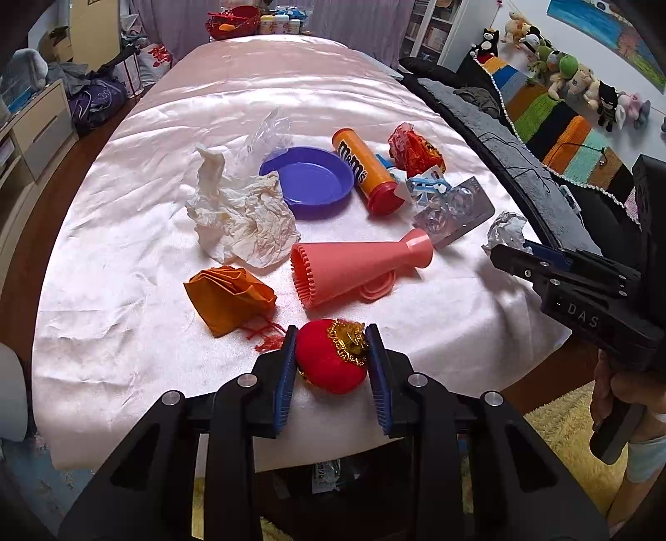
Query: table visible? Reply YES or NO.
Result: YES
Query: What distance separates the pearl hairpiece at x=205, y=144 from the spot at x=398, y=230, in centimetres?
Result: not found
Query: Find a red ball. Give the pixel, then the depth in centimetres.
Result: x=329, y=360, 9.9 cm
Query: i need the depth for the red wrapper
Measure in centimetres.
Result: 20.5 cm
